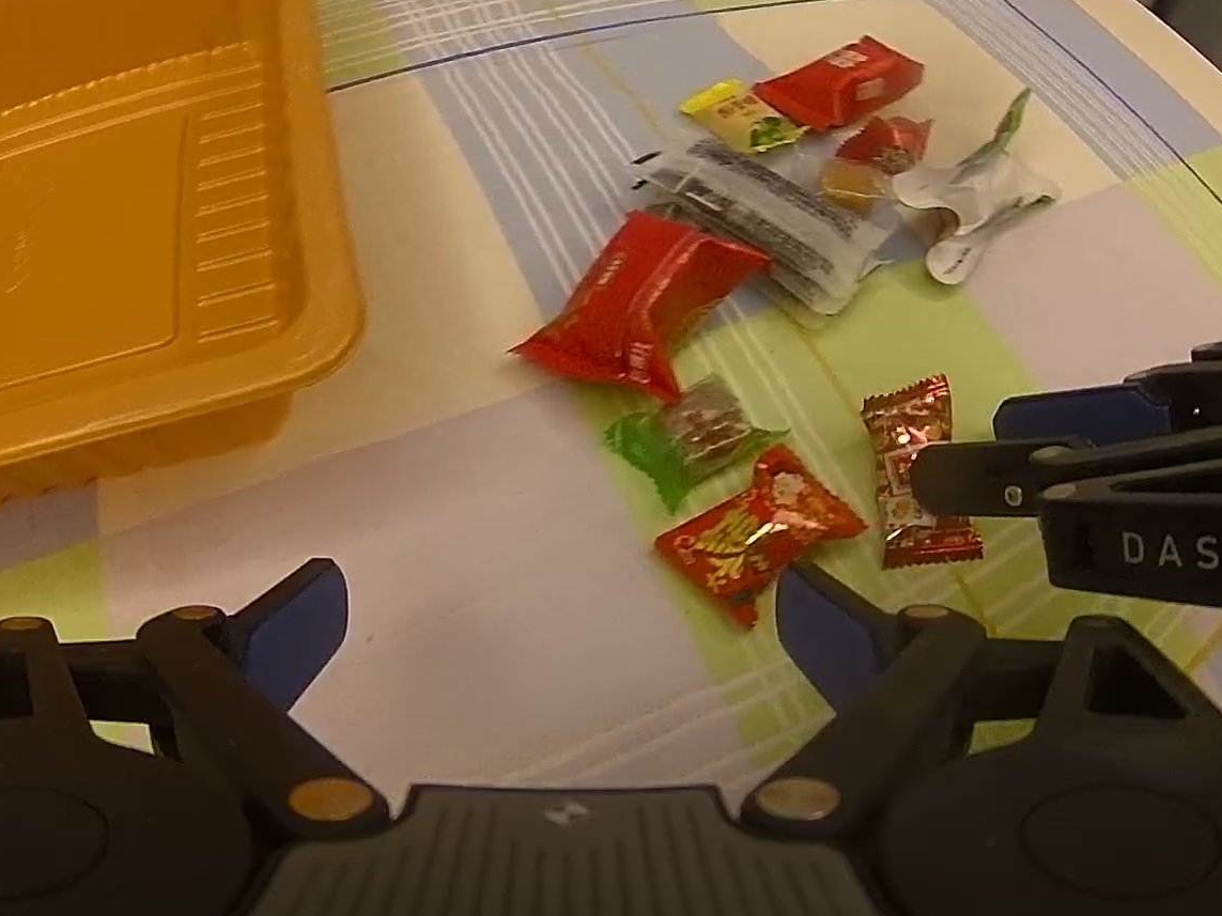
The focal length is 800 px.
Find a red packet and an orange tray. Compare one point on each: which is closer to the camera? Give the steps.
Red packet: pixel (660, 272), depth ≈ 21.7 cm
Orange tray: pixel (60, 252), depth ≈ 25.5 cm
Comparison: 21.7 < 25.5
Closer to the camera: red packet
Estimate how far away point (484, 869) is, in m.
0.052
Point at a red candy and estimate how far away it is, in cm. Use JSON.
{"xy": [850, 83], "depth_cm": 29.3}
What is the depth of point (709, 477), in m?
0.217
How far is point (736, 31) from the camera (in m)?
0.353
